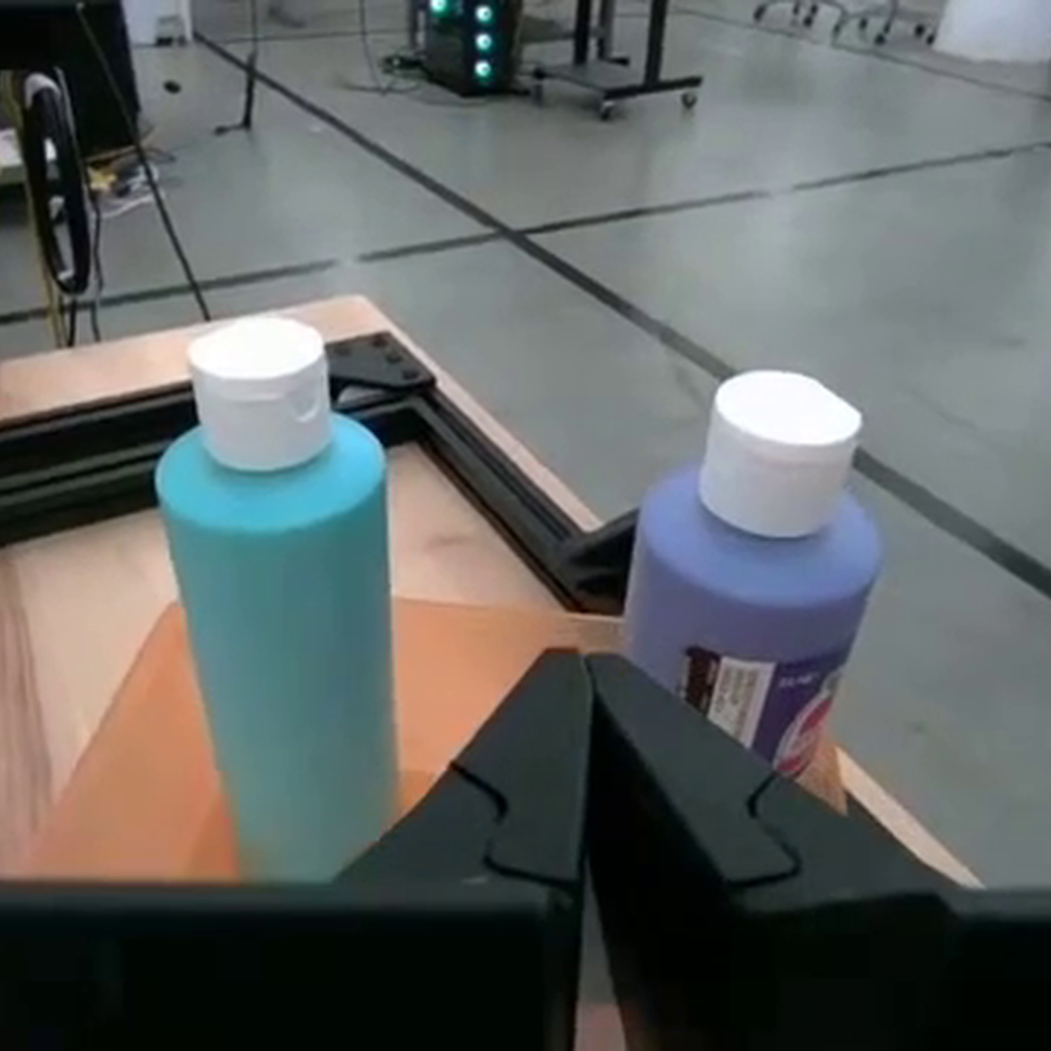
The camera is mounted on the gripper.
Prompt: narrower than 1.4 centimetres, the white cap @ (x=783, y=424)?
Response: no

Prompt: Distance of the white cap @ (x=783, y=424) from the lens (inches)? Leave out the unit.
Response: 7.0

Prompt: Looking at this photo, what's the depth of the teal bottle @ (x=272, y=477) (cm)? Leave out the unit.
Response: 20.0

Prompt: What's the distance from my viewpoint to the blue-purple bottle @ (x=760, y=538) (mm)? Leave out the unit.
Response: 186

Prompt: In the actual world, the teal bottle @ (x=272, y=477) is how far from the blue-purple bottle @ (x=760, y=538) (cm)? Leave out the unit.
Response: 10.1

